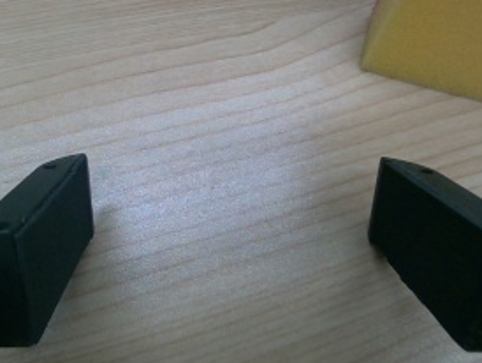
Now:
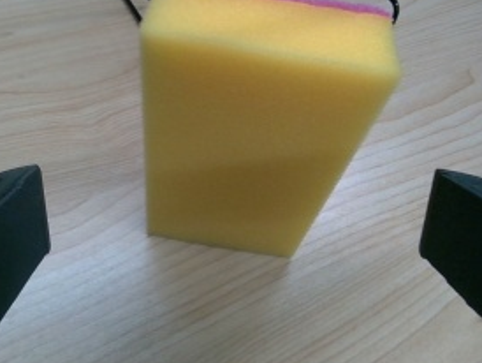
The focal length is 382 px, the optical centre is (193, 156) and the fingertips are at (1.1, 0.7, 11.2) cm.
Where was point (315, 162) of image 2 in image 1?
out of view
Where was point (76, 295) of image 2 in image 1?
[274, 127]
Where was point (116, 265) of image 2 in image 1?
[323, 100]
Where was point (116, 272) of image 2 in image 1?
[324, 108]
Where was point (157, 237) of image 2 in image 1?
[375, 74]
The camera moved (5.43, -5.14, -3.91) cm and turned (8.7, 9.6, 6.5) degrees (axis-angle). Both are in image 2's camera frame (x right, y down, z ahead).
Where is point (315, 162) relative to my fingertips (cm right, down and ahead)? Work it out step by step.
Same point in image 1: out of view, so can't triangulate
Depth by eye ≈ 12.6 cm
Right of the camera = (x - centre x) × depth / focal length = (315 - 193) × 12.6 / 382 = 4.0 cm
Down from the camera = (y - centre y) × depth / focal length = (162 - 156) × 12.6 / 382 = 0.2 cm
From the fingertips = (right, down, depth) - fingertips = (4.0, 0.2, 12.6) - (1.1, 0.7, 11.2) = (2.9, -0.5, 1.4) cm
Would the fingertips close on that exact spot? maybe
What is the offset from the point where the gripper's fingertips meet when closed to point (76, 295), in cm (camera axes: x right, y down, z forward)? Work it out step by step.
Same point in image 1: (274, 127)
Lens distortion: small
With the camera's turn undone = (274, 127) rotated by (-8.7, -9.6, -6.5) degrees = (208, 180)
Shift in x = 208 - 76 = 132 px
Pixels from centre = 208 - 193 = 15 px
Depth = (focal length × move right - pixels from centre × move ahead) / shift = (382 × 5.43 - 15 × (-3.91)) / 132 = (2074.26 - (-58.65)) / 132 = 2132.91 / 132 = 16.2 cm
Right of the camera = (x - centre x) × depth / focal length = (76 - 193) × 16.2 / 382 = -5.0 cm
Down from the camera = (y - centre y) × depth / focal length = (295 - 156) × 16.2 / 382 = 5.9 cm
From the fingertips = (right, down, depth) - fingertips = (-5.0, 5.9, 16.2) - (1.1, 0.7, 11.2) = (-6.1, 5.2, 5.0) cm
Would the fingertips close on that exact spot? no
